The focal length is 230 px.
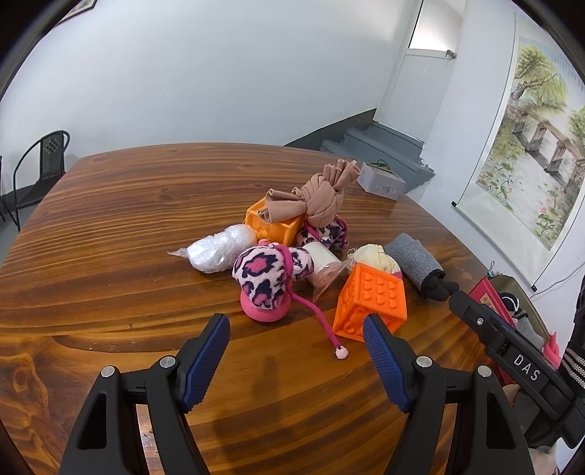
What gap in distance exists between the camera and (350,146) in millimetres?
1863

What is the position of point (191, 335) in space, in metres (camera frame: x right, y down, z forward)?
(-0.089, 0.067, 0.169)

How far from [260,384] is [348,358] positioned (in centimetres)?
8.3

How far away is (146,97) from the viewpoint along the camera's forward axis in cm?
107.8

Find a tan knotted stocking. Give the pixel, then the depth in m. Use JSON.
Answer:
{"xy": [318, 199], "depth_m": 0.232}

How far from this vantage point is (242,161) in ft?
1.659

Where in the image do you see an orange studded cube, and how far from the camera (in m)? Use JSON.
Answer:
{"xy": [371, 305], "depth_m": 0.175}

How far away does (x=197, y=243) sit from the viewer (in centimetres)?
21.3

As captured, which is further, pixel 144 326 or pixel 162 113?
pixel 162 113

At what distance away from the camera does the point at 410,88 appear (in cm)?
139.8

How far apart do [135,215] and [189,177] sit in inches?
6.17

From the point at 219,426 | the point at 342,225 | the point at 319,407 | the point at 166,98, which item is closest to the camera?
the point at 219,426

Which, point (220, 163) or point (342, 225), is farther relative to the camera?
point (220, 163)

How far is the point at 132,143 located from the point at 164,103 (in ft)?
1.326

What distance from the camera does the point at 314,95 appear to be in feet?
5.098

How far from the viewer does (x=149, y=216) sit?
27.0 centimetres

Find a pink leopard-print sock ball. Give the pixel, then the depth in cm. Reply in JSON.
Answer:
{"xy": [267, 283], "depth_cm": 17.0}

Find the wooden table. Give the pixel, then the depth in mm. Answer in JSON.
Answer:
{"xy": [128, 227], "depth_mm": 243}

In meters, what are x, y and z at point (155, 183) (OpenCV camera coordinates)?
(-0.261, -0.138, 0.343)

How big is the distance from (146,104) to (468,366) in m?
2.077

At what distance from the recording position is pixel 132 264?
203 mm

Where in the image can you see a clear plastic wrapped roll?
[219, 249]
